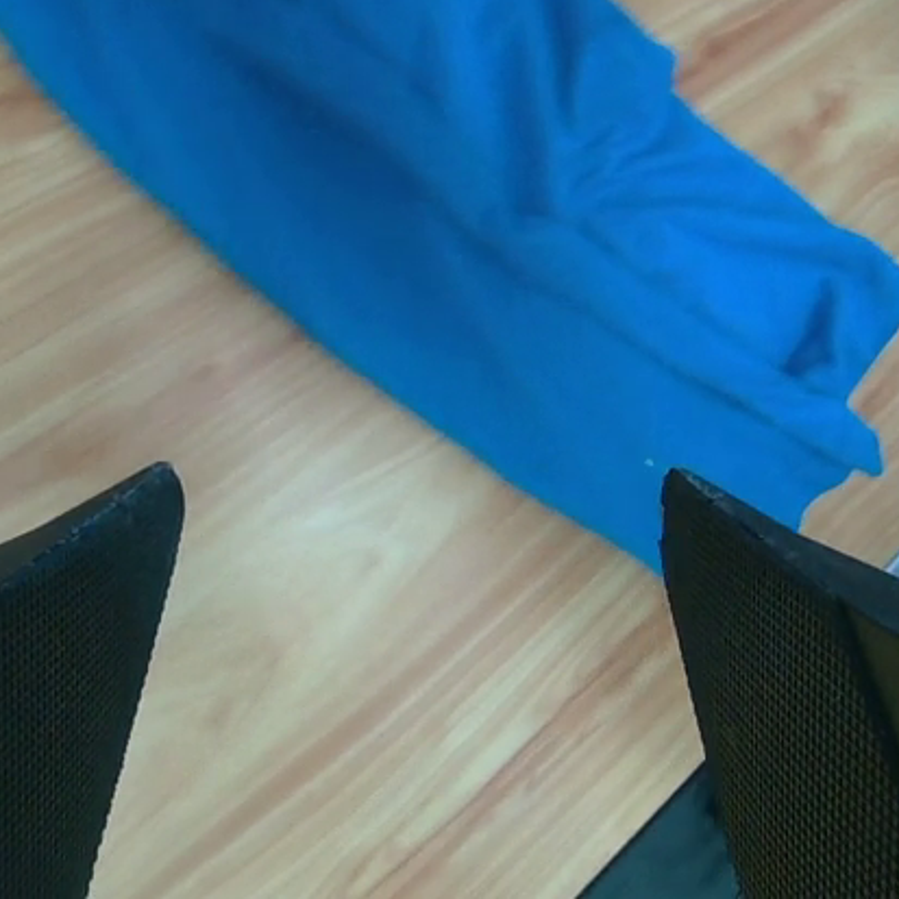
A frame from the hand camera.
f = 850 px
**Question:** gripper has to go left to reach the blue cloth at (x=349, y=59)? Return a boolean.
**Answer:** true

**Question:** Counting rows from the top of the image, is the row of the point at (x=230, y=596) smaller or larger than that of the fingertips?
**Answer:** larger

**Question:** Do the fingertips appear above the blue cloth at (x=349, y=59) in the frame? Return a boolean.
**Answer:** false

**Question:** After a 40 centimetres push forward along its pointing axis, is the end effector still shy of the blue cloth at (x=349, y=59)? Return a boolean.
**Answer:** false

